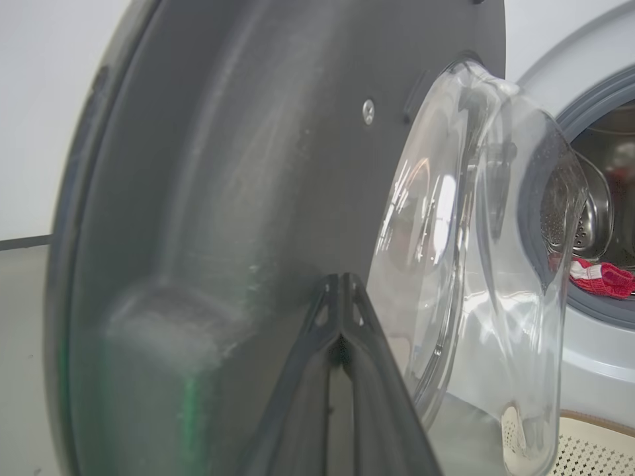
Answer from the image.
<question>ok so point (538, 73) and point (6, 279), which one is further away from the camera in this shot</question>
<answer>Point (6, 279)</answer>
<question>I want to know how far point (571, 402) is from the camera.</question>
<answer>48.0 cm</answer>
<question>For point (621, 30) and point (618, 343), which is farther from the camera?</question>
<answer>Point (618, 343)</answer>
<question>From where this photo was taken, how far away is point (610, 78)?</question>
<answer>32.4 cm</answer>
